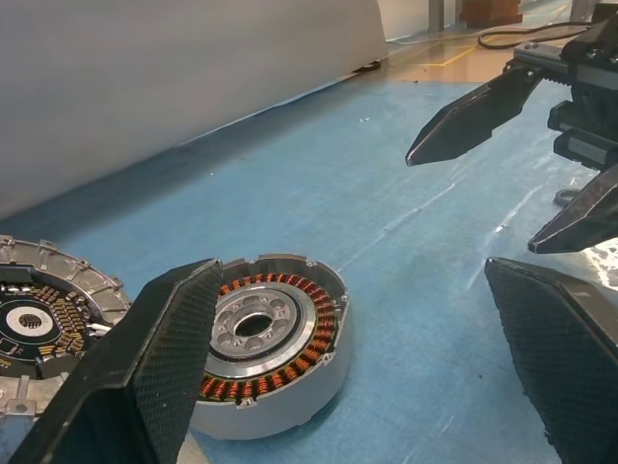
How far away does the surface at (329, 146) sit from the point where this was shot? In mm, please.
Somewhere near 451 millimetres.

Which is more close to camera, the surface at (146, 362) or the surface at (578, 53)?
That would be the surface at (146, 362).

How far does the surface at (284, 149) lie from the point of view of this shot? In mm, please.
Roughly 474 millimetres.

